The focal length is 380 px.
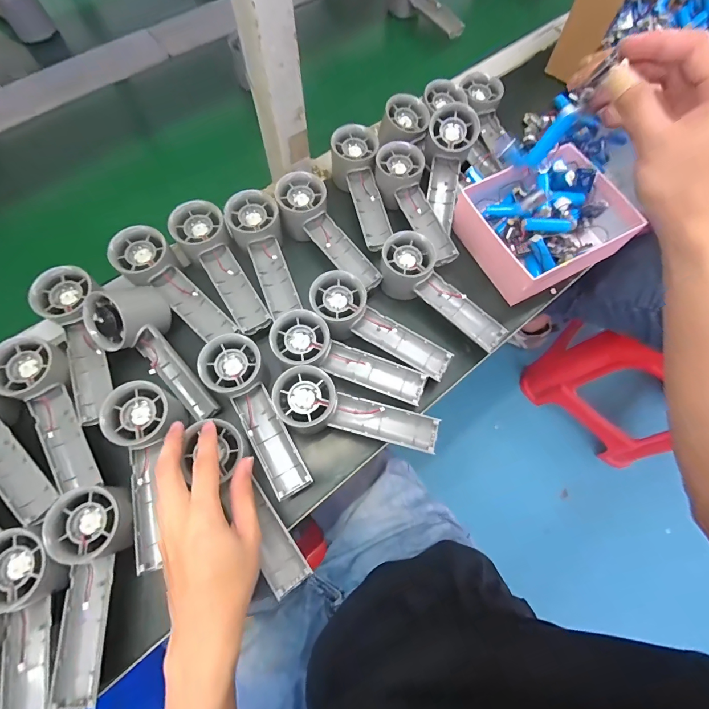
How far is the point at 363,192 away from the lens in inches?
18.37

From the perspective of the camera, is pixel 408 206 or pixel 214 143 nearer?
pixel 408 206

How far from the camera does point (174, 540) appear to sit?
0.264 meters

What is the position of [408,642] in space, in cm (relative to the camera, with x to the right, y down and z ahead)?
(5.3, 27.8, 36.6)

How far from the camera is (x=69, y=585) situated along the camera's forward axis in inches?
12.14

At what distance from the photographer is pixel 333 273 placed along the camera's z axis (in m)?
0.388

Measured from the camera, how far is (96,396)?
363mm

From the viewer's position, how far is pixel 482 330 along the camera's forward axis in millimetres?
411

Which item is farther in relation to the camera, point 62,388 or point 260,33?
point 62,388

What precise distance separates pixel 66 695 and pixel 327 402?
294 mm

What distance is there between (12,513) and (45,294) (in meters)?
0.201

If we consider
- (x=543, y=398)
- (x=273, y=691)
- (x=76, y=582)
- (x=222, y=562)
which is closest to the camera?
(x=222, y=562)

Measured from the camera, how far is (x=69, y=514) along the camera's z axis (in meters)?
0.309

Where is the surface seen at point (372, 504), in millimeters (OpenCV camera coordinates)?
(25, 208, 526)

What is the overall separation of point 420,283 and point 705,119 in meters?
0.240

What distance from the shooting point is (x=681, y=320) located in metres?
0.300

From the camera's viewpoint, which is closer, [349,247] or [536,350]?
[349,247]

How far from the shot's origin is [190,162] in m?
0.917

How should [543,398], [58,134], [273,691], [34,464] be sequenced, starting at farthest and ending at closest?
[543,398] > [58,134] > [273,691] > [34,464]

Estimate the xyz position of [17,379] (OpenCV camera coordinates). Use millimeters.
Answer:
(-309, 23, 346)

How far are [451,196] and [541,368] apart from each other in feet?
2.604

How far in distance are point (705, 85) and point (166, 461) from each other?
45.9 centimetres

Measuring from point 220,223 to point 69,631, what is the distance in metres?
0.385
